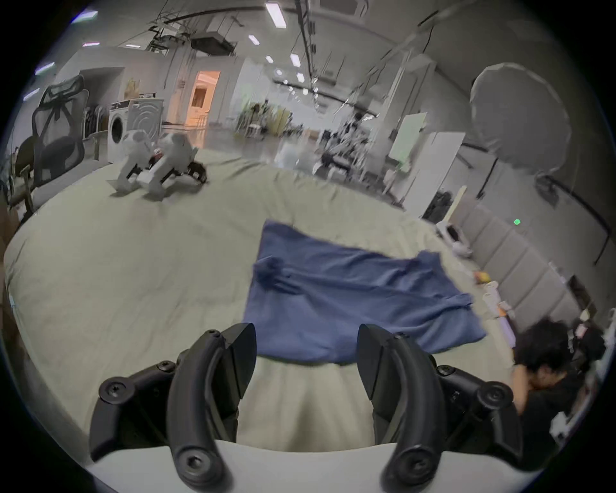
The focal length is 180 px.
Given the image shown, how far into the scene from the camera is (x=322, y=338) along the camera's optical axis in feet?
0.80

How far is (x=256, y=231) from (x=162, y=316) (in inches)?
10.56

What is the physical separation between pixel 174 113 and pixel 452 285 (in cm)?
796.4

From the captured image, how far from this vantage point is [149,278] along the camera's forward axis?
21.4 centimetres

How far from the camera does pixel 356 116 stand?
3.23 m

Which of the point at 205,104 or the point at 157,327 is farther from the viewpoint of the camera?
the point at 205,104

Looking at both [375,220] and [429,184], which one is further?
[429,184]

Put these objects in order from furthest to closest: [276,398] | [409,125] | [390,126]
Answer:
[390,126] → [409,125] → [276,398]

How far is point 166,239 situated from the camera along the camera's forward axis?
0.946 ft

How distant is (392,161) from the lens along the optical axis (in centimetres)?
329.3

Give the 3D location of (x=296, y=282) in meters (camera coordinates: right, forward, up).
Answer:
(-0.019, 0.312, -0.062)

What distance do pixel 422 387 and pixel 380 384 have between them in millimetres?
28

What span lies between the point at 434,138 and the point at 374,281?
3.74 m

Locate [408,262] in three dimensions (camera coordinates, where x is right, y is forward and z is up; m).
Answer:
(0.298, 0.486, -0.045)

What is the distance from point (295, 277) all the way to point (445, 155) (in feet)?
10.54

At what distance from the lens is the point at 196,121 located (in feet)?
15.40

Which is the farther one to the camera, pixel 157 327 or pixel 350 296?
pixel 350 296

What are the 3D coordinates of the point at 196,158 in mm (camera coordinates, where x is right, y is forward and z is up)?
(-536, 704, 428)

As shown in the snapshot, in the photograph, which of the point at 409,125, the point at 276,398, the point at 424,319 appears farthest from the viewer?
the point at 409,125

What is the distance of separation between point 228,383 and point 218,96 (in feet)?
24.75

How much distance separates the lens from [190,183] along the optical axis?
49.2 centimetres

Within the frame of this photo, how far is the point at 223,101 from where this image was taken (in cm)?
454.9

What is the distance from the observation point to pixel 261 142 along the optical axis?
14.340 ft
